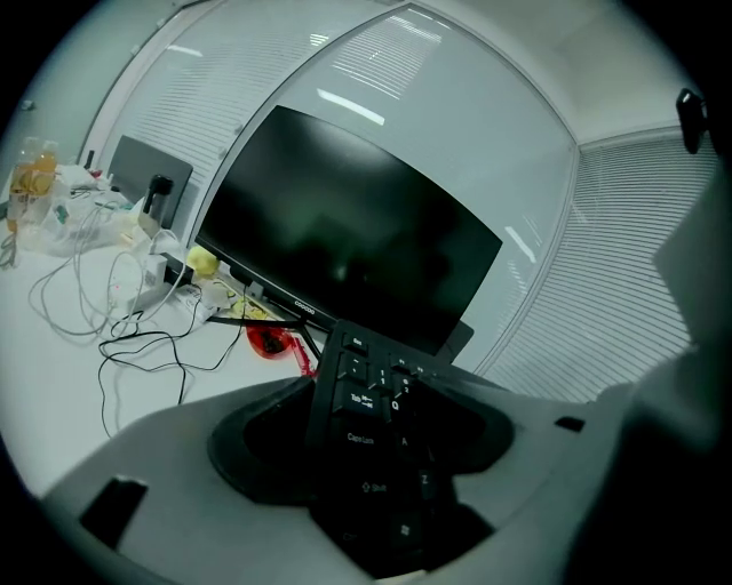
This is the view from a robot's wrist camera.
[INFO] depth to the surface at 243,160 (centimeters): 26.9
[INFO] the surface at 479,278 depth from viewpoint (centimeters): 35.1
[INFO] Euclidean distance the surface at 520,306 to the surface at 479,278 (centimeters): 50.5
[INFO] camera depth of the surface at 419,366 (centimeters): 12.5
[INFO] estimated depth of the surface at 520,306 (centimeters): 61.0
